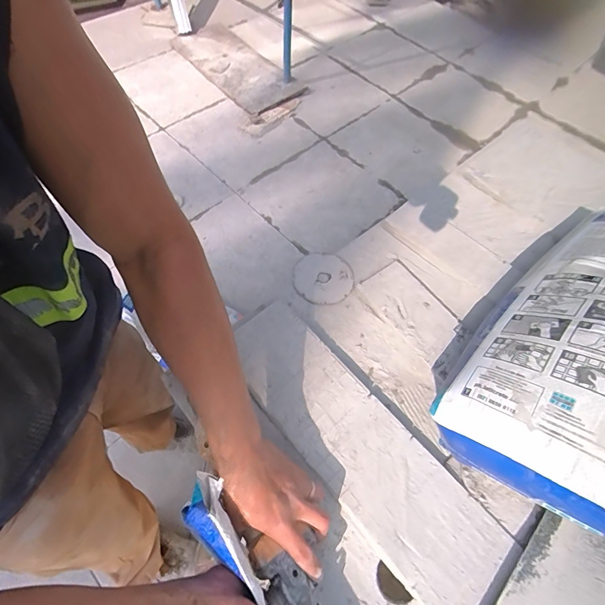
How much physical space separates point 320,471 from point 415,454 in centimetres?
12.8

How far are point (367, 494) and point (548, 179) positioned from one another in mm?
689

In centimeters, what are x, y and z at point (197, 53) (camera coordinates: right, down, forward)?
(-64.3, -152.3, 218.6)

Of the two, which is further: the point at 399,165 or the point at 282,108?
the point at 282,108

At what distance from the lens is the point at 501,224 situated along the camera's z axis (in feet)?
2.293

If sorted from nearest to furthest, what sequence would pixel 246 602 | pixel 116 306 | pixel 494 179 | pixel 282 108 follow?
pixel 246 602, pixel 116 306, pixel 494 179, pixel 282 108

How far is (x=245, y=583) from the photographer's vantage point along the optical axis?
0.331 m

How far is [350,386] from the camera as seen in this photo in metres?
0.518

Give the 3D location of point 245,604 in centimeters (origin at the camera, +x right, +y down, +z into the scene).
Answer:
(-5.1, 27.0, 32.0)

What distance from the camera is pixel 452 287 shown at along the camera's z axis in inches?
24.33

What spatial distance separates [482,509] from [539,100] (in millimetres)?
1898

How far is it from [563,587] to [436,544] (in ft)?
0.444

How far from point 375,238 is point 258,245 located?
93.3 centimetres

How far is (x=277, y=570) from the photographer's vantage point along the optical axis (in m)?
0.366

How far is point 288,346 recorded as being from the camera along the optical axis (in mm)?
541

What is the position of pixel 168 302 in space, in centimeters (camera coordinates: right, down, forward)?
(-12.2, 0.0, 32.6)

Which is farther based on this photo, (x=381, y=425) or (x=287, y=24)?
(x=287, y=24)

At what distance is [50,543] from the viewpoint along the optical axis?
0.476 metres

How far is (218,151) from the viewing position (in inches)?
74.66

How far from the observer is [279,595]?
364mm

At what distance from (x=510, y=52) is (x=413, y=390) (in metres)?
2.225

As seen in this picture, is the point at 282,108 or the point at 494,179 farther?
the point at 282,108

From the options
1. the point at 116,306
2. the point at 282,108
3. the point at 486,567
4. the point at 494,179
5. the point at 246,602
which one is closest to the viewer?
the point at 246,602
